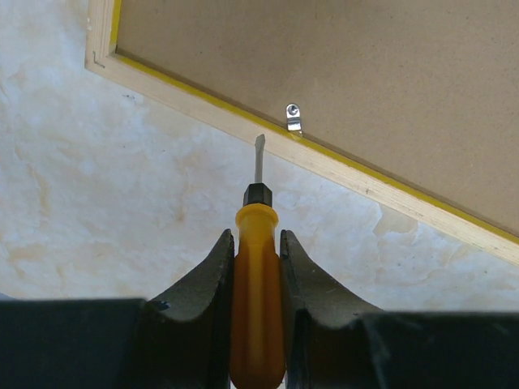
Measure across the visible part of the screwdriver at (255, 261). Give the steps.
True size ≈ 1.5 cm
Edges: (234, 261), (278, 261)
Size in pixels = 278 - 234 = 44 px
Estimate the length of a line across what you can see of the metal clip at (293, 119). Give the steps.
True size ≈ 1.6 cm
Edges: (292, 103), (294, 130)
Size in pixels = √((294 - 292)² + (130 - 103)²) = 27 px
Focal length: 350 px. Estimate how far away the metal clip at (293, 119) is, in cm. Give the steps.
Depth = focal length × true size / size in pixels = 350 × 1.6 / 27 = 20.7 cm
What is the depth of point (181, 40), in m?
0.204
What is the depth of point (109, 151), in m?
0.270
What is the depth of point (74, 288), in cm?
38.7
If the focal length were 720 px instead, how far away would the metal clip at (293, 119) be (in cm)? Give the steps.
Depth = focal length × true size / size in pixels = 720 × 1.6 / 27 = 42.7 cm
